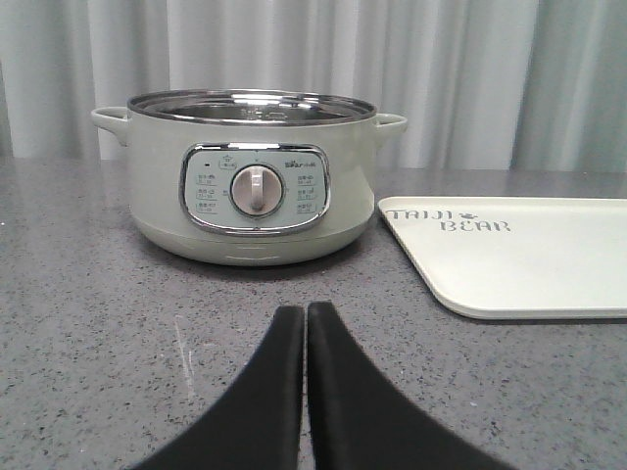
**Question:** Give me the side offset to the tray, measured from the fingertips.
A: left: 19 cm B: right: 19 cm
**Answer:** B

**Question:** How far away along the pointing direction is the tray from the gripper fingertips?
A: 31 cm B: 60 cm
**Answer:** A

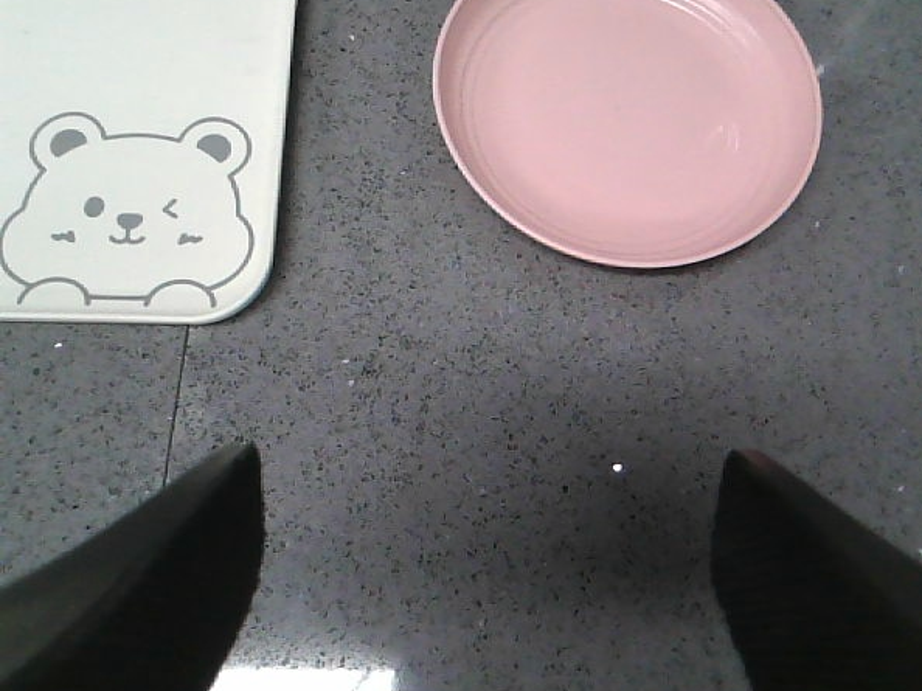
**Question:** Give me the side offset to the pink plate, measured from the fingertips.
A: left: 8 cm B: right: 8 cm
**Answer:** B

**Question:** How far away along the pointing direction is the pink plate from the gripper fingertips?
A: 33 cm B: 62 cm C: 116 cm
**Answer:** A

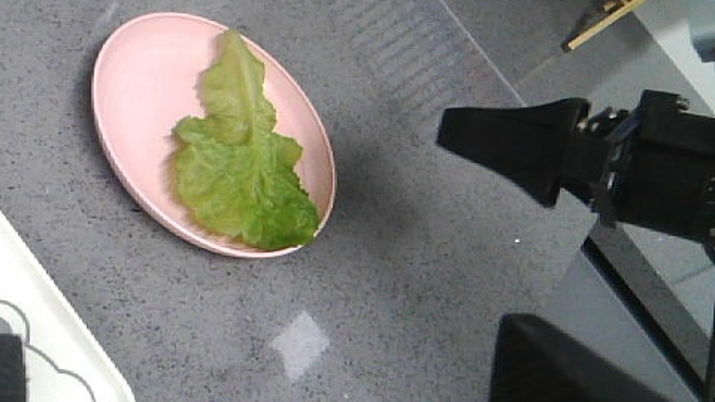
**Question:** Give me the side offset to the pink plate, measured from the fingertips.
A: right: 7 cm B: left: 7 cm
**Answer:** B

**Question:** How far away along the pointing direction is the pink plate from the gripper fingertips?
A: 43 cm B: 21 cm C: 86 cm
**Answer:** A

